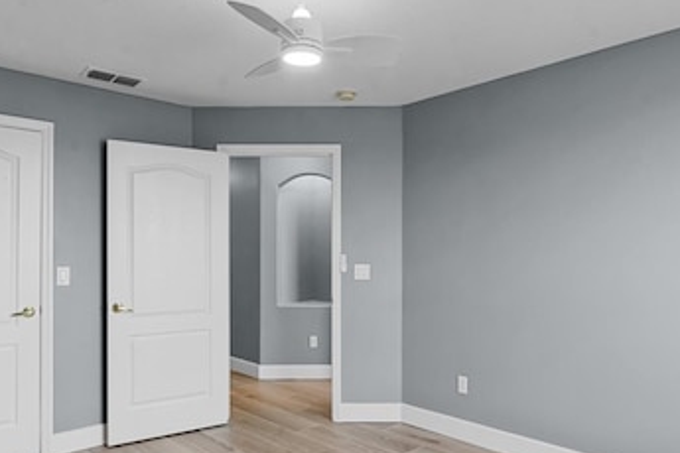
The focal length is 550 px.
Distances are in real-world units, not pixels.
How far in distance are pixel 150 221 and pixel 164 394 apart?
1.26 meters

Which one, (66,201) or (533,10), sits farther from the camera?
(66,201)

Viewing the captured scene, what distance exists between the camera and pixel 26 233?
3.61 m

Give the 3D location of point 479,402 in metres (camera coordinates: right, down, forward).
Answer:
(0.98, 1.24, 3.80)

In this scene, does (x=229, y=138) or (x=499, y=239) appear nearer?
(x=499, y=239)

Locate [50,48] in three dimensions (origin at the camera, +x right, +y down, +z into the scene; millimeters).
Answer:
(-1635, -1001, 3238)

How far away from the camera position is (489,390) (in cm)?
374

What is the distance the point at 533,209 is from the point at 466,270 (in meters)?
0.67

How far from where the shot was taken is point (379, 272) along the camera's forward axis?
14.5 feet

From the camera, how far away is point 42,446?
141 inches

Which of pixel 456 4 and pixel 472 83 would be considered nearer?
pixel 456 4

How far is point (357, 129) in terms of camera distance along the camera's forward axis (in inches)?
176

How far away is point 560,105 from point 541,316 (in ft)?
4.35

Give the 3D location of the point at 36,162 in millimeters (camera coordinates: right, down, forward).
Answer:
(-1960, -406, 3672)

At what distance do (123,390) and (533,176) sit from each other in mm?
3142

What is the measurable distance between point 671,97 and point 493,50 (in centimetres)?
98

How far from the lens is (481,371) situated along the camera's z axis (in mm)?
3794

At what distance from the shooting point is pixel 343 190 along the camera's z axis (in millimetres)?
4445

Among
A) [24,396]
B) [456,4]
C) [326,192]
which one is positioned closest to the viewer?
[456,4]

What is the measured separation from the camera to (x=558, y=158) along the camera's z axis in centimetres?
344

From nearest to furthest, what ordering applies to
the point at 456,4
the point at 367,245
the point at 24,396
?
the point at 456,4 → the point at 24,396 → the point at 367,245

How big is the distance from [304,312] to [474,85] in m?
3.16

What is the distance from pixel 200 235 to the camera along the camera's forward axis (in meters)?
4.24
